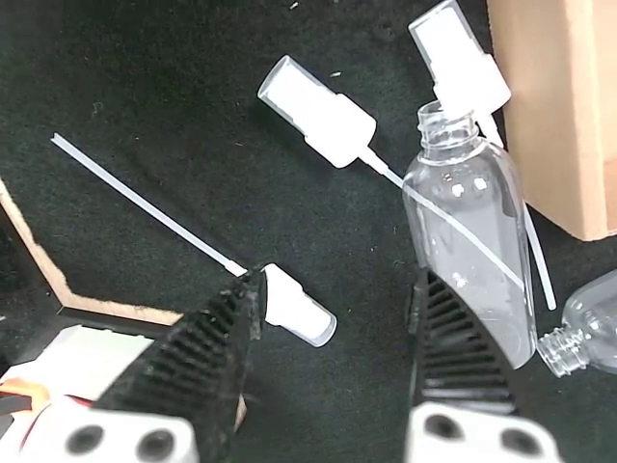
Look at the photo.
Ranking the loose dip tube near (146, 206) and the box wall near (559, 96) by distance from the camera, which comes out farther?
The loose dip tube
